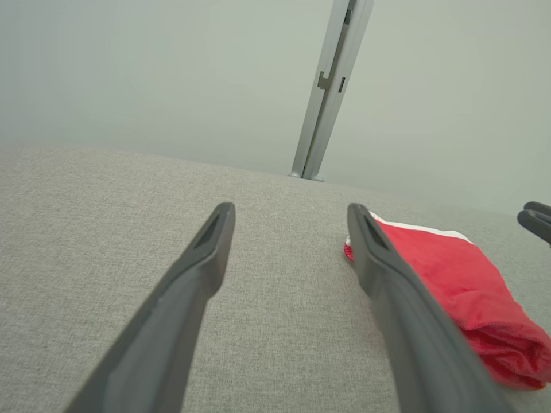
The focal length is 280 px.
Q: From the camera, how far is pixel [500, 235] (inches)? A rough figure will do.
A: About 17 in.
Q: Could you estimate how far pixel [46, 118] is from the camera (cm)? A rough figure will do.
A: I'd say 64 cm.
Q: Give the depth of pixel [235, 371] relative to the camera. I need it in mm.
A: 188 mm.
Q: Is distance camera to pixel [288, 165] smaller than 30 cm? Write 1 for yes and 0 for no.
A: 0
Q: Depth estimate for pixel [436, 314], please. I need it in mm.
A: It's roughly 62 mm from the lens.
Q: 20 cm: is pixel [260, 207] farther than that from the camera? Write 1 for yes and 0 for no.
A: 1
